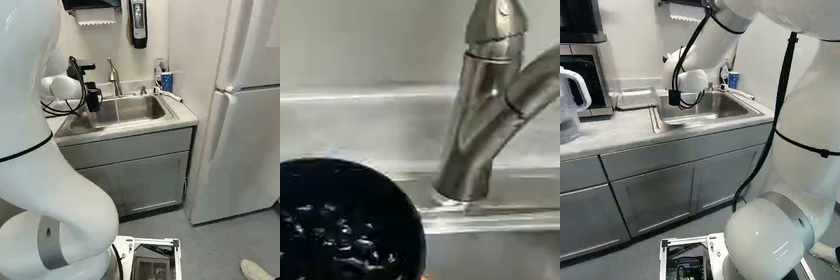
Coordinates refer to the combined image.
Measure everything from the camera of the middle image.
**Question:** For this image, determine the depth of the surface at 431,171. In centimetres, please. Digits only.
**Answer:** 47

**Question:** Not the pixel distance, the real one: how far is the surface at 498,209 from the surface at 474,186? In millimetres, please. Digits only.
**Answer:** 42

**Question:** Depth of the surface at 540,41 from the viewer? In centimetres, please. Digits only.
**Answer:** 47

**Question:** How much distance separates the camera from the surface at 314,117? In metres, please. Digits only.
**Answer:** 0.41

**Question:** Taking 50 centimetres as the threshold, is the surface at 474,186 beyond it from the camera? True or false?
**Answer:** False

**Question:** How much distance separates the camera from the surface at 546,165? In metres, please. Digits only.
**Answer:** 0.51

